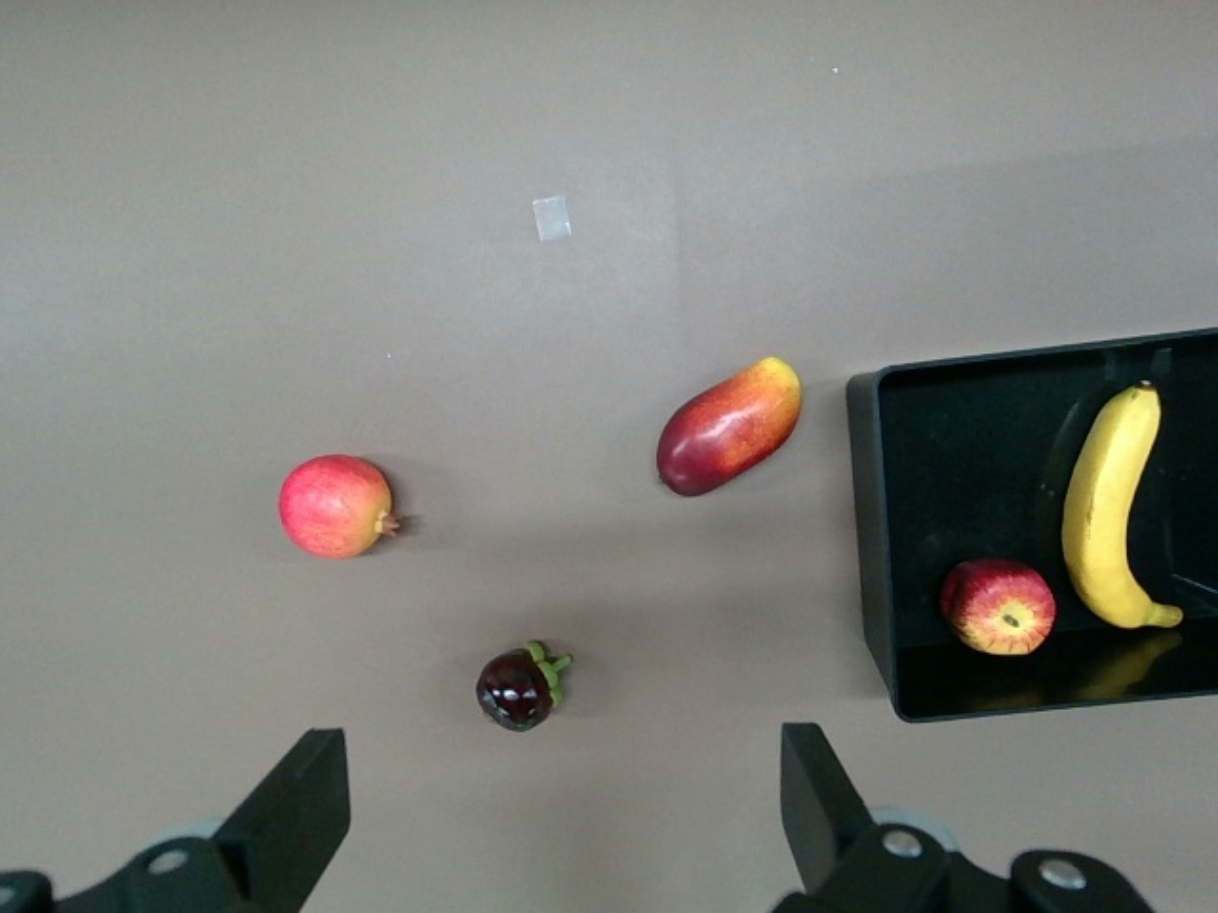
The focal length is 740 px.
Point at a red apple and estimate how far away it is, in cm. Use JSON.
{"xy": [1000, 607], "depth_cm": 51.4}
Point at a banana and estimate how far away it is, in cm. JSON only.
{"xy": [1106, 476], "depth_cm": 52.7}
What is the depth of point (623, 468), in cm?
57.0
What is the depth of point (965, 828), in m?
0.606
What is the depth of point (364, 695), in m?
0.609
